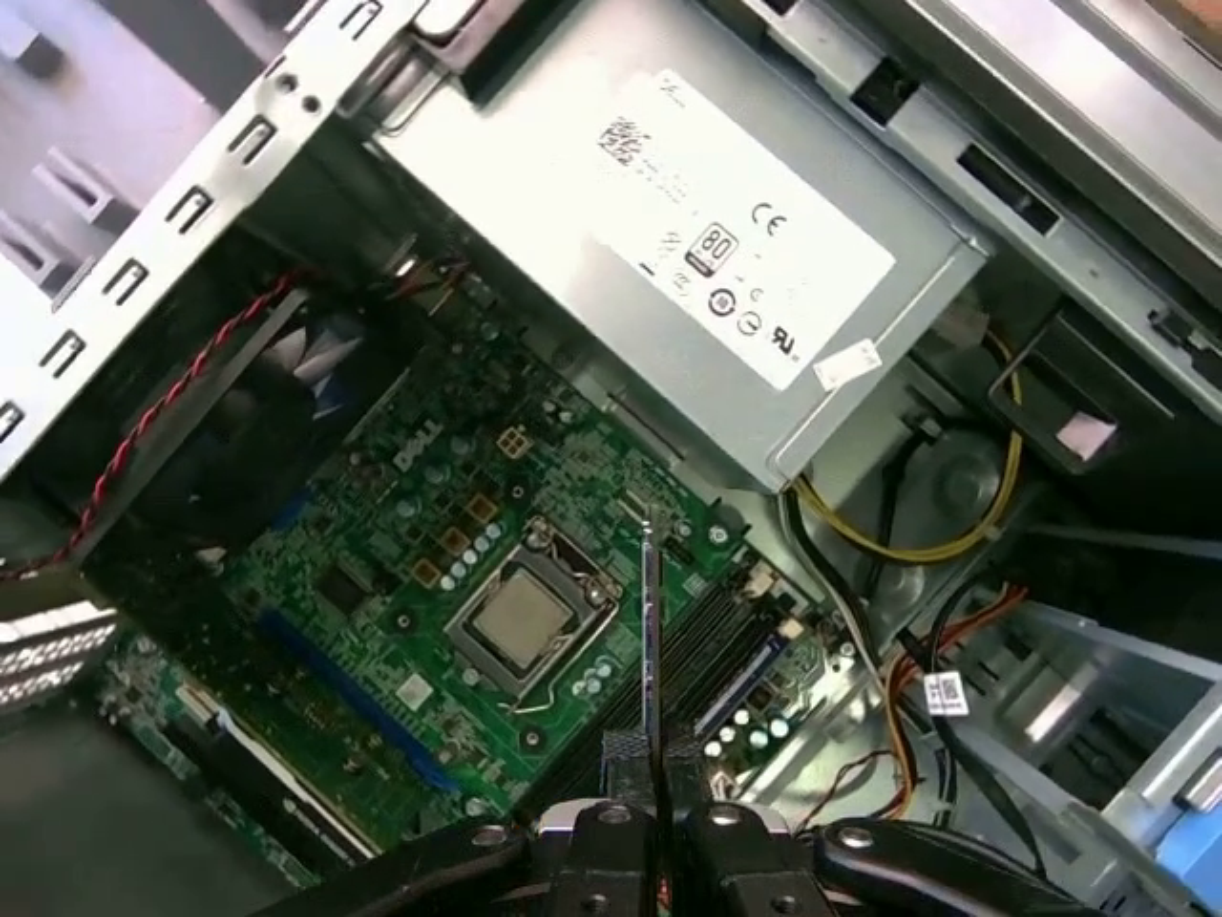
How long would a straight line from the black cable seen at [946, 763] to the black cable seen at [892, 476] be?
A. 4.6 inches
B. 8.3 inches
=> A. 4.6 inches
